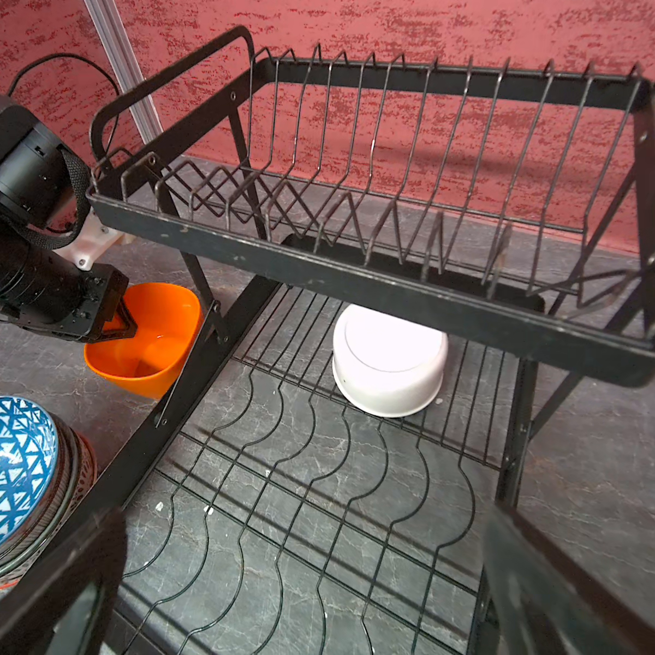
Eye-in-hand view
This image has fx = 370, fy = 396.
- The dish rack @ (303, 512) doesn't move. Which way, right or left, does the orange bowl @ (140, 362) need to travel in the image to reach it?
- Right
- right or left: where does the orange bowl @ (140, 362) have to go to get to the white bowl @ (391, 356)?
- Right
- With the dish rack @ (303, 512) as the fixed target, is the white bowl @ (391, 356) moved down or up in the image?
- Down
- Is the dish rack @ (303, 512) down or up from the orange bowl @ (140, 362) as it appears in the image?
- Down
